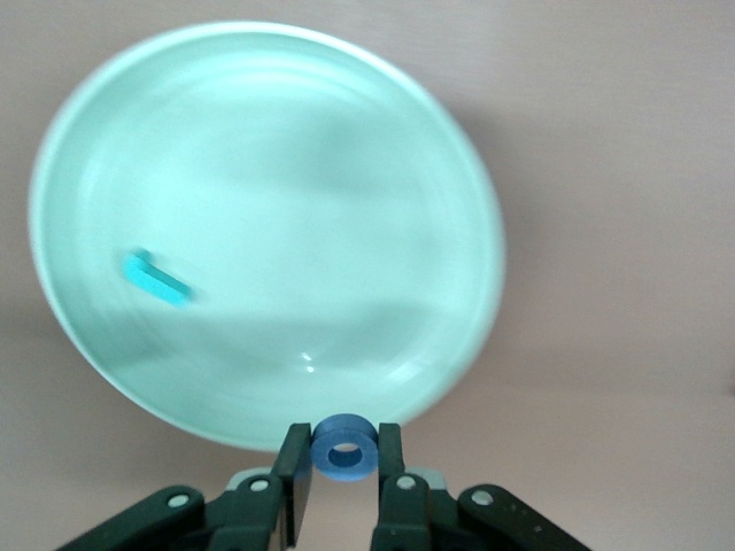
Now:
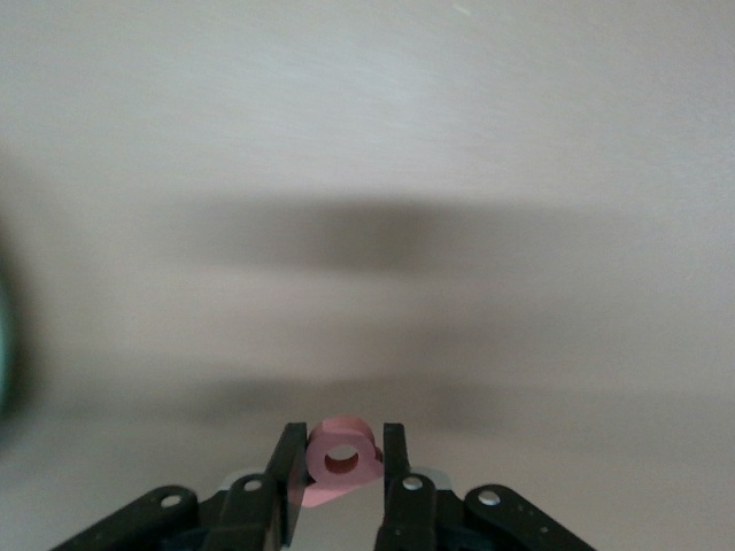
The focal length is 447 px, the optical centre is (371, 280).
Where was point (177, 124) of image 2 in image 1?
[655, 113]
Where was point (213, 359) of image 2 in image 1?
[601, 321]
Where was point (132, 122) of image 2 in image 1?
[615, 107]
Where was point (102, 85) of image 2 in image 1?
[601, 70]
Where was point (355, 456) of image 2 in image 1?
moved
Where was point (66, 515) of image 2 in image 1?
[424, 445]
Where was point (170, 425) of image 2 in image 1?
[542, 374]
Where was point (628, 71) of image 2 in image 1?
out of view
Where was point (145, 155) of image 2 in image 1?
[615, 140]
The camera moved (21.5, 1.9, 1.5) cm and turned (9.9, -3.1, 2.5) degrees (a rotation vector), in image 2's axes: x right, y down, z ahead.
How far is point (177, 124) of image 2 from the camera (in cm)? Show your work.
In image 1: (655, 113)
Lens distortion: small
With the camera's turn undone = (655, 113) rotated by (-9.9, 3.1, -2.5) degrees = (669, 180)
Parallax in x = 669 − 177 = 492 px
Pixels from centre = 669 − 371 = 298 px
Depth = (focal length × move right − pixels from centre × move ahead) / parallax = (447 × 21.5 − 298 × 1.5) / 492 = (9610.5 − 447) / 492 = 9163.5 / 492 = 18.6 cm
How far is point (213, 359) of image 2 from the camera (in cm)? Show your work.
In image 1: (601, 321)
Lens distortion: small
With the camera's turn undone = (601, 321) rotated by (-9.9, 3.1, -2.5) degrees = (644, 392)
Parallax in x = 644 − 213 = 431 px
Pixels from centre = 644 − 371 = 273 px
Depth = (focal length × move right − pixels from centre × move ahead) / parallax = (447 × 21.5 − 273 × 1.5) / 431 = (9610.5 − 409.5) / 431 = 9201 / 431 = 21.3 cm
